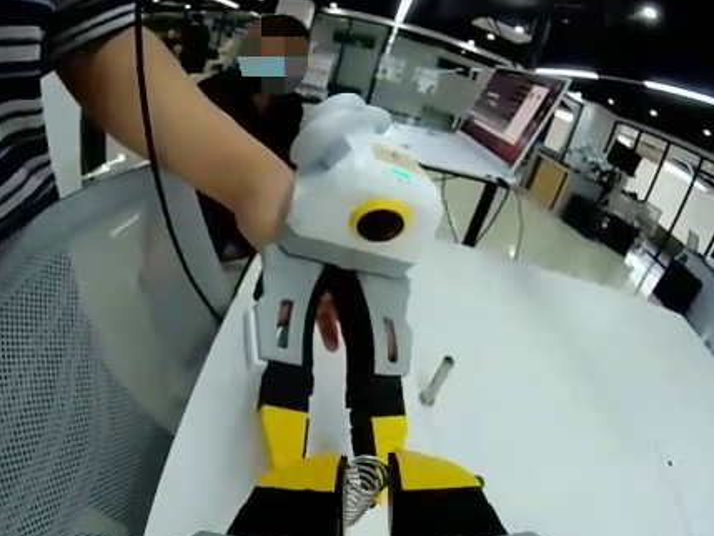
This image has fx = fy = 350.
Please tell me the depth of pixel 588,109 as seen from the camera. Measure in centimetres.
478.2 centimetres
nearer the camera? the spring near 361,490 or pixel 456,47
the spring near 361,490
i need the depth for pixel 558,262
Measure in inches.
122.9 inches
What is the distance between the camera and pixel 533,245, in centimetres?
331.7 centimetres
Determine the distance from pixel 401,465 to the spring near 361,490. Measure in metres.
0.032 metres
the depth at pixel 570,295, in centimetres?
62.4 centimetres
